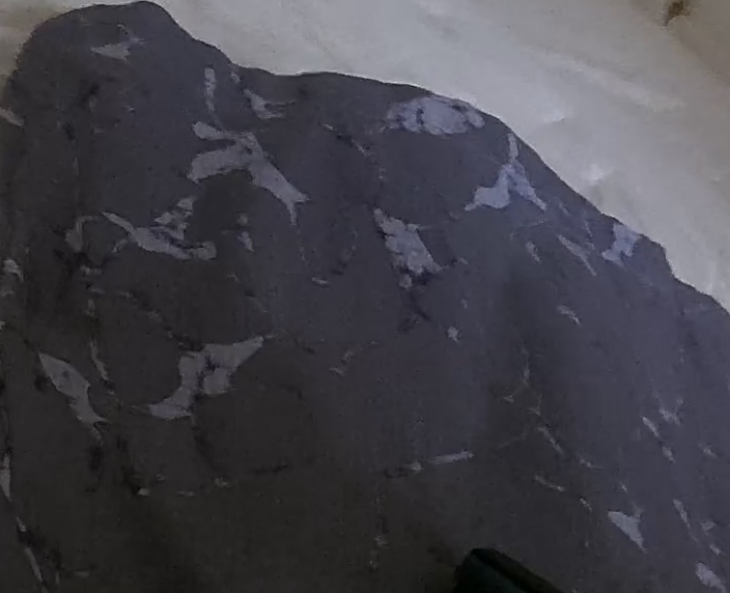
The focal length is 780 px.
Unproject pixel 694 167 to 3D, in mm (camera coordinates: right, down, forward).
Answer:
(334, -134, 722)

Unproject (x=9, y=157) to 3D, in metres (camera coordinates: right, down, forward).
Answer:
(-0.082, -0.035, 0.167)

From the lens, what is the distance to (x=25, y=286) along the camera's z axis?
149 mm

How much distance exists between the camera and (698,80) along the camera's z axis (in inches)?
40.00

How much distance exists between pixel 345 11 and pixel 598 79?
15.06 inches

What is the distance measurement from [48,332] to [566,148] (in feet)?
1.40

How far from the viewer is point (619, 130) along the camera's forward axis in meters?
0.64

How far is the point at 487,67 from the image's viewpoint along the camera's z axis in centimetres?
53.5

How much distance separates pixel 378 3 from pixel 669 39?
0.79 m

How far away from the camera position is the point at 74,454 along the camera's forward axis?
0.13m

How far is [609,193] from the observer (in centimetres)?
49.7

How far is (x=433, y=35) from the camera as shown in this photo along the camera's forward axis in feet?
1.67

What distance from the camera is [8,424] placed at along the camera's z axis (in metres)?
0.13

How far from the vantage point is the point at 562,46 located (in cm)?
73.9

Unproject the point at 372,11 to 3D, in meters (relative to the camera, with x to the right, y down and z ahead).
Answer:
(0.010, -0.182, 0.474)
